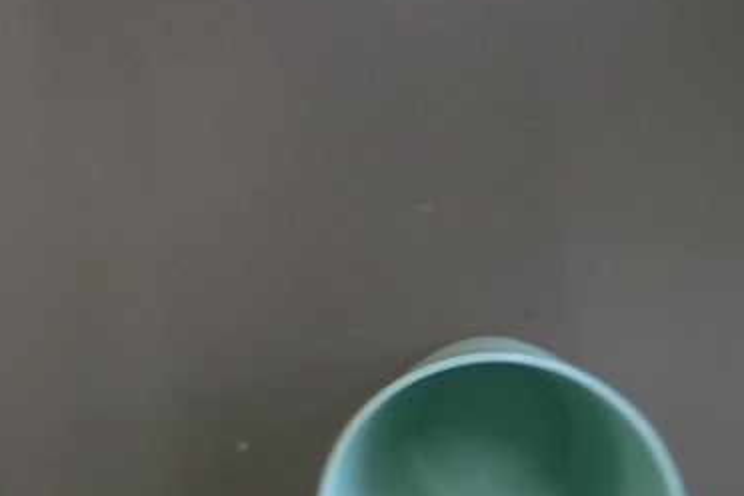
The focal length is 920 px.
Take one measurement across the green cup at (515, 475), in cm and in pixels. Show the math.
Real size: about 7.9 cm
Opposite edges: (325, 475), (679, 475)
Size in pixels = 679 - 325 = 354 px
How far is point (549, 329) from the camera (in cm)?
27.5
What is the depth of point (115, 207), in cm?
30.7
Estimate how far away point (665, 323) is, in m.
0.267
